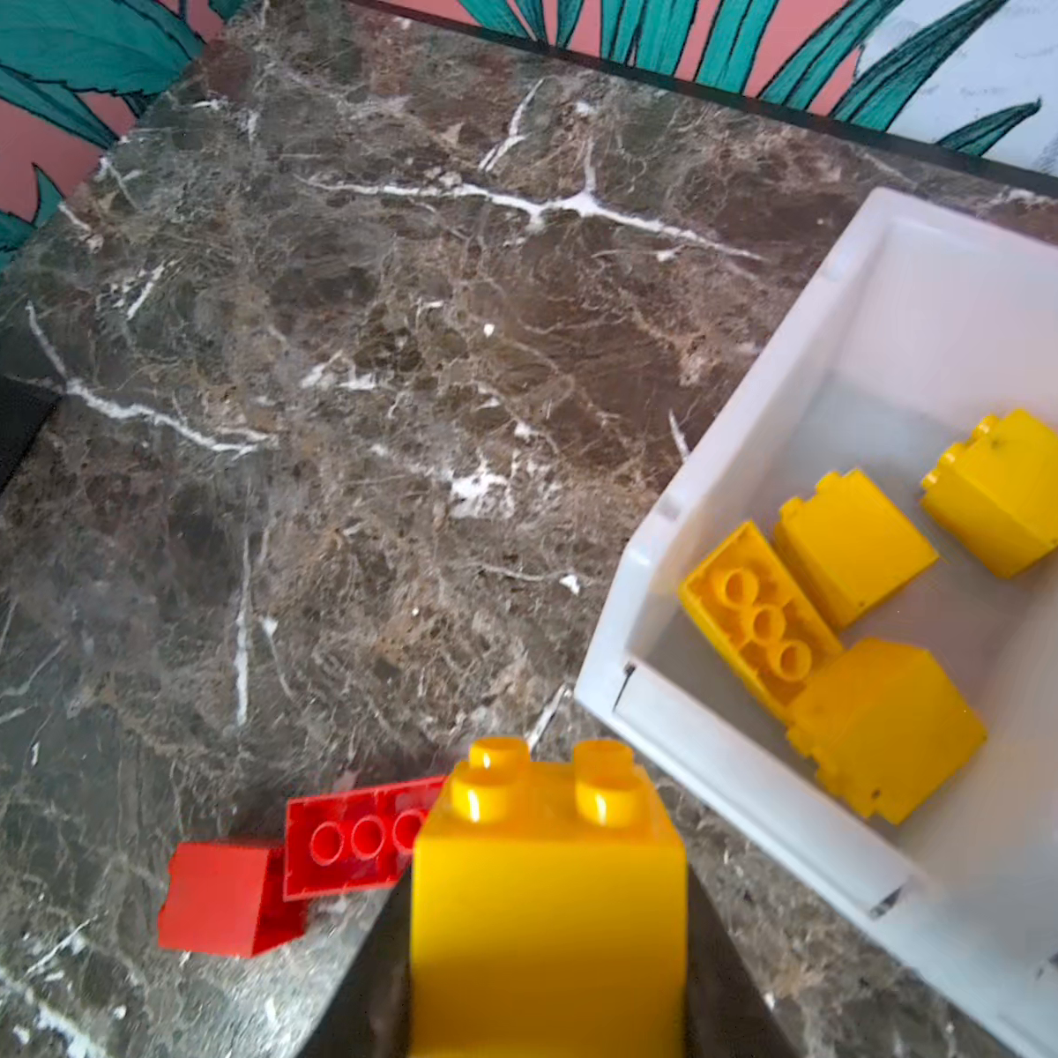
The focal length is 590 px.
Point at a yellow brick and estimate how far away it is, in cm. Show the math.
Position in the image: (548, 872)
Opposite edges: (412, 898), (686, 898)
Size in the image = 686 − 412 = 274 px
True size ≈ 3.2 cm
Distance = focal length × true size / size in the image = 590 × 3.2 / 274 = 6.9 cm
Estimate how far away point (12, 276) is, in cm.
40.3
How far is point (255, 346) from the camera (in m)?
0.34
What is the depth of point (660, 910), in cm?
6.9
